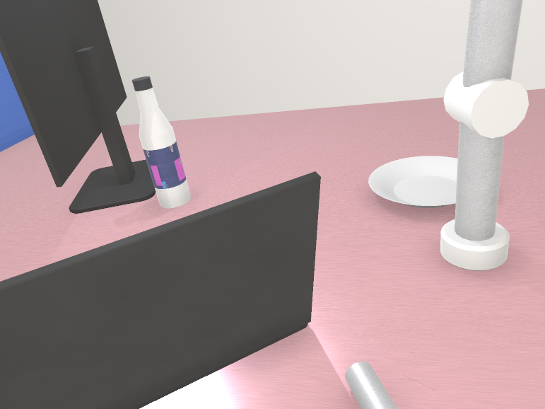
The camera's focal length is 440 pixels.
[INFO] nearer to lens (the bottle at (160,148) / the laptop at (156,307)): the laptop
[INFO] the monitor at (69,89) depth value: 744mm
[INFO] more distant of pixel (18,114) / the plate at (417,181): pixel (18,114)
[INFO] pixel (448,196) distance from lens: 688mm
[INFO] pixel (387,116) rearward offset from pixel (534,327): 652mm
